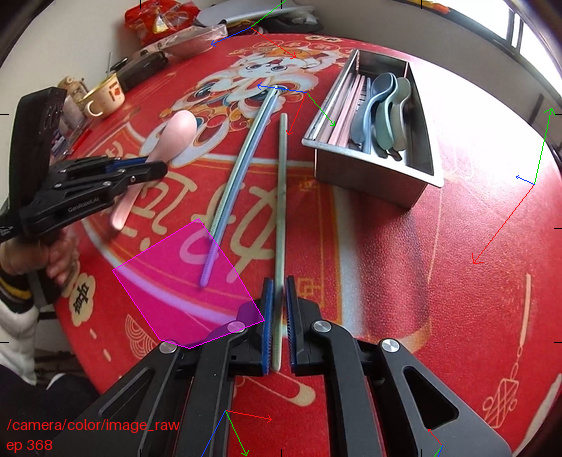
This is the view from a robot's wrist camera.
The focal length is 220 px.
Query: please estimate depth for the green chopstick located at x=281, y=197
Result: 16.3 centimeters
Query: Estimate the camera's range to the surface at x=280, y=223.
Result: 15.3 centimeters
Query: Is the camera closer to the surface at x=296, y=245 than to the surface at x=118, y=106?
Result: yes
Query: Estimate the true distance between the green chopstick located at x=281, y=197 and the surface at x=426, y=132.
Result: 13.4 centimeters
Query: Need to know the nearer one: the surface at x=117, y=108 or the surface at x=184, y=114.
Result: the surface at x=184, y=114
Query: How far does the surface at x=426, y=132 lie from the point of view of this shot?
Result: 13.1 centimeters
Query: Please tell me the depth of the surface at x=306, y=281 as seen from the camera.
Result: 13.2 centimeters
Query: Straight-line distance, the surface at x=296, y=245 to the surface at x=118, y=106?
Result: 52.3 centimeters
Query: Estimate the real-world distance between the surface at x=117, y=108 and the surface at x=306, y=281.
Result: 54.5 centimeters
